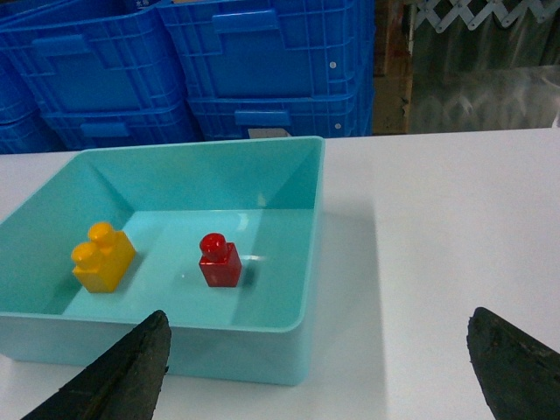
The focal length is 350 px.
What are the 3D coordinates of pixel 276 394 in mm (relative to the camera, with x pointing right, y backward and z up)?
(-7, -286, -144)

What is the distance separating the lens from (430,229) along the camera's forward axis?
0.39 m

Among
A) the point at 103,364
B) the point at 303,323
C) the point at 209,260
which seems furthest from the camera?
the point at 209,260

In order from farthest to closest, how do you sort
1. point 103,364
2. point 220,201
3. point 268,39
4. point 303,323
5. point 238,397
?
point 268,39, point 220,201, point 238,397, point 303,323, point 103,364

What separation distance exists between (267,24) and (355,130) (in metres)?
0.25

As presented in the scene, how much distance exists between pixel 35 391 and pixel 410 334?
0.34 metres

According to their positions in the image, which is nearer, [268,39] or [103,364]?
[103,364]

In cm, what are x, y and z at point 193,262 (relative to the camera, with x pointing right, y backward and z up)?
(-10.4, -39.8, -5.0)

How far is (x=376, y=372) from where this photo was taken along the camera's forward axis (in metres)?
0.29

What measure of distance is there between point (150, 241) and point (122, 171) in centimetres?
9.5

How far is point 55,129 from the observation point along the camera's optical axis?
74.2 centimetres

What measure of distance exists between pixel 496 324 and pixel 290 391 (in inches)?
9.25

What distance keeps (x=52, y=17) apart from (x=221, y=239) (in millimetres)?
623

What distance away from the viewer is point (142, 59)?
0.60 meters

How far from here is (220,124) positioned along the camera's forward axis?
0.71 meters

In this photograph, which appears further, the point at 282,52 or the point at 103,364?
the point at 282,52

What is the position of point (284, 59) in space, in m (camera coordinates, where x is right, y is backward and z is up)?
(-0.001, -0.589, 0.267)

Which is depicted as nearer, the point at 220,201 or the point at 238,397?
the point at 238,397

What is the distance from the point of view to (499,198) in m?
0.42

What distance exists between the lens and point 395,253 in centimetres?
37.5

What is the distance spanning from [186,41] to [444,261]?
0.54 m

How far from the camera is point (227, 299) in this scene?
356 millimetres

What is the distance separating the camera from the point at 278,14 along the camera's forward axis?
53.5cm
